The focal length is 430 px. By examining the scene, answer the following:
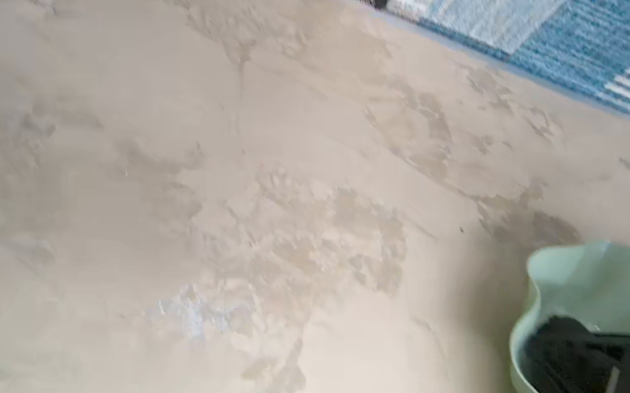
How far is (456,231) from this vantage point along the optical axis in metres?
0.422

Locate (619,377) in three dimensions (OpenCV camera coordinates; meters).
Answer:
(0.199, 0.113, 0.308)

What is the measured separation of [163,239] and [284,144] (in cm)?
13.6

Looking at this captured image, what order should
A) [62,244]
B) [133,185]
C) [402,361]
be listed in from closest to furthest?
[62,244]
[133,185]
[402,361]

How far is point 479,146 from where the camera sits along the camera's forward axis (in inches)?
19.11

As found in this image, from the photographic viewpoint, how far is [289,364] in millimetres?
305

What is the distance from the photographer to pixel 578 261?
380 mm

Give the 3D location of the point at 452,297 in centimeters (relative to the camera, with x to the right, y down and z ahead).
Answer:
(11.5, 8.3, 38.8)

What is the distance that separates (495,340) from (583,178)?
0.803 feet

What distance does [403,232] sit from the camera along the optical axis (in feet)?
1.301

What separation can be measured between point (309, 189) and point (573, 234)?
296mm

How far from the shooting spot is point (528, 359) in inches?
13.96

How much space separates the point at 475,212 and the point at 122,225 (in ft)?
1.069

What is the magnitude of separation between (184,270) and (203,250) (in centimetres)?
2.0

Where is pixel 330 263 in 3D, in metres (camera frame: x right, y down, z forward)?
(0.009, 0.052, 0.353)

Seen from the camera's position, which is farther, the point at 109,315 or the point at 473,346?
the point at 473,346

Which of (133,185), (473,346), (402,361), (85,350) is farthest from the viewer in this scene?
(473,346)

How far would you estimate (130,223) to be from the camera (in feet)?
0.988

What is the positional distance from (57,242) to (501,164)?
43.1 cm

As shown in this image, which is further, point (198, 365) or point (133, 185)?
point (133, 185)

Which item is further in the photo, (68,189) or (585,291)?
(585,291)

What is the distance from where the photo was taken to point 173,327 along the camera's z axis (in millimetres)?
283

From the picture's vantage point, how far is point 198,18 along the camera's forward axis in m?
0.409
